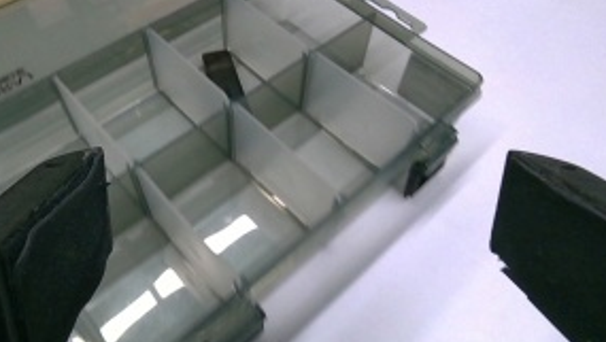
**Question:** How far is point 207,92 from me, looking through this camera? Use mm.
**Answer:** 201 mm

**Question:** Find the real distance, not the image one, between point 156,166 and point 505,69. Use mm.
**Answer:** 212 mm

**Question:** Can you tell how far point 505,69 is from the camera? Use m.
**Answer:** 0.281 m

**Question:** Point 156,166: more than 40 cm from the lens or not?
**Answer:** nope

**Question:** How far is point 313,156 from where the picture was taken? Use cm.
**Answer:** 23.0 cm

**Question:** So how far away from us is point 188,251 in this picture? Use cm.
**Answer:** 18.2 cm

